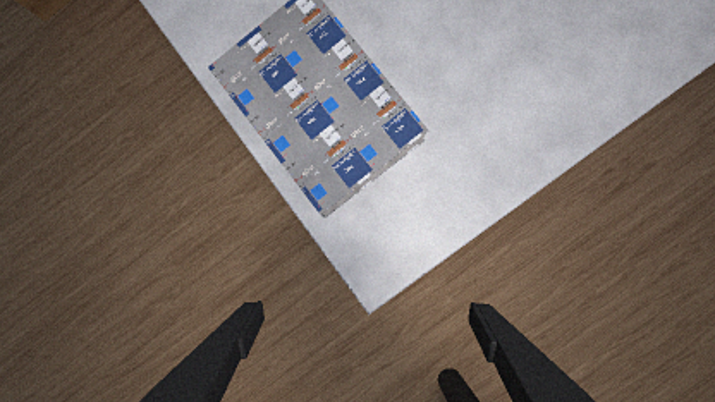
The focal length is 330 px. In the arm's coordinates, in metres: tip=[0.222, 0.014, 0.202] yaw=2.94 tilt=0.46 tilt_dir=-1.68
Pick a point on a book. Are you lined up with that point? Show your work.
Book: pixel (318, 102)
Where the gripper would land: (373, 280)
Offset right in the image ~ -0.065 m
Offset up in the image ~ 0.211 m
Image right, in the arm's axes = (cos(yaw), sin(yaw)) = (cos(2.94), sin(2.94)) = (-0.980, 0.200)
Image up, in the arm's axes = (-sin(yaw), cos(yaw)) = (-0.200, -0.980)
Move = offset right * image right + offset up * image up = -0.065 * (-0.980, 0.200) + 0.211 * (-0.200, -0.980) = (0.022, -0.220) m
New position = tip + move = (0.222, 0.014) + (0.022, -0.220) = (0.244, -0.206) m
Distance to move = sqrt(0.022**2 + (-0.220)**2) = 0.221 m
Lined up (within 0.02 m)? 0.221 >= 0.02, so no
